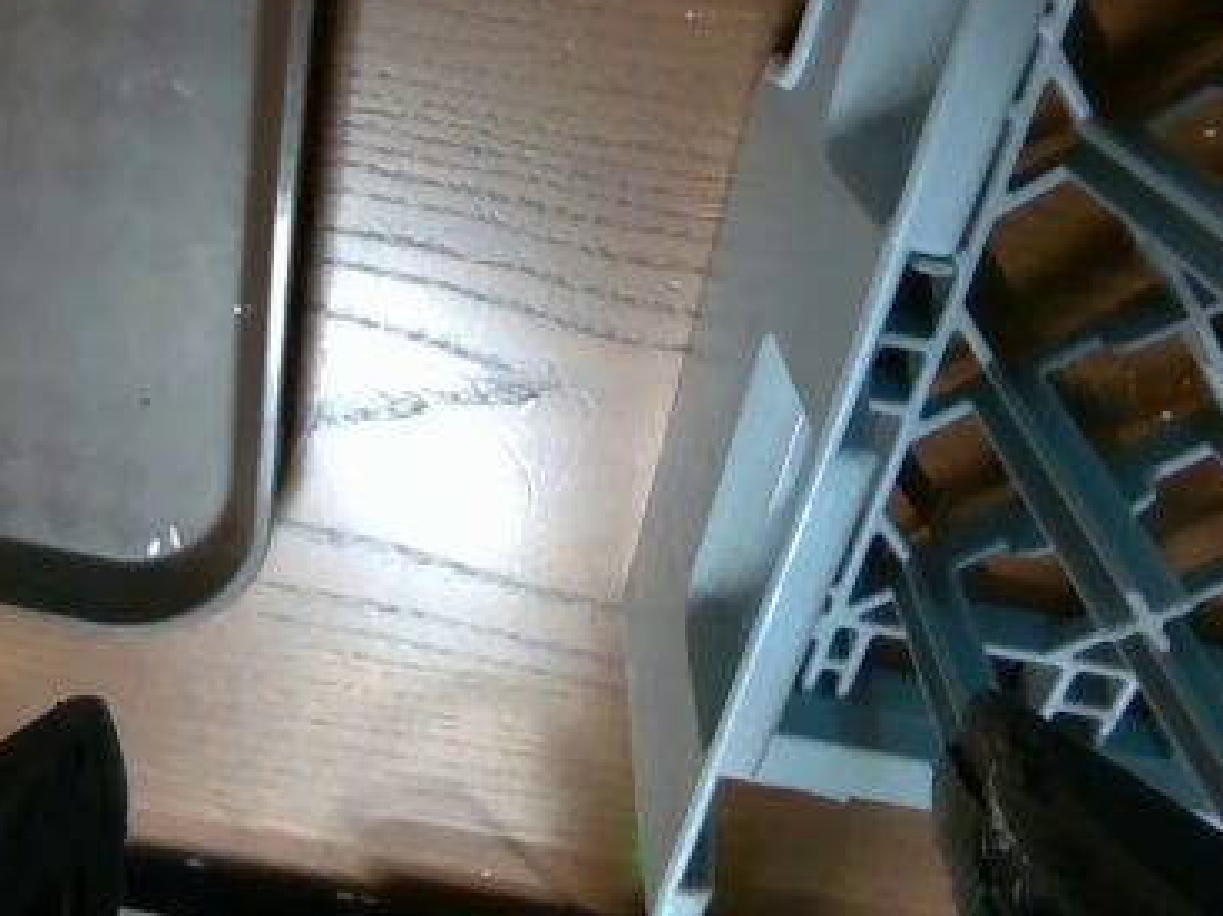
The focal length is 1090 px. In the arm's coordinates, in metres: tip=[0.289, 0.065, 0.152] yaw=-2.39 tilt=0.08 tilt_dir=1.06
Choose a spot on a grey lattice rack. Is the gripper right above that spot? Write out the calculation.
Grey lattice rack: at (913, 98)
Spot straight below the gripper: (577, 225)
Error right in the image ~ 0.044 m
Error up in the image ~ 0.046 m
Image right, in the arm's axes = (cos(yaw), sin(yaw)) = (cos(-2.39), sin(-2.39)) = (-0.731, -0.683)
Image up, in the arm's axes = (-sin(yaw), cos(yaw)) = (0.683, -0.731)
Move = error right * image right + error up * image up = 0.044 * (-0.731, -0.683) + 0.046 * (0.683, -0.731) = (-0.001, -0.064) m
Goal = tip + move = (0.289, 0.065) + (-0.001, -0.064) = (0.288, 0.001) m
Length of the move = sqrt((-0.001)**2 + (-0.064)**2) = 0.064 m
Lined up (within 0.02 m)? 0.064 >= 0.02, so no
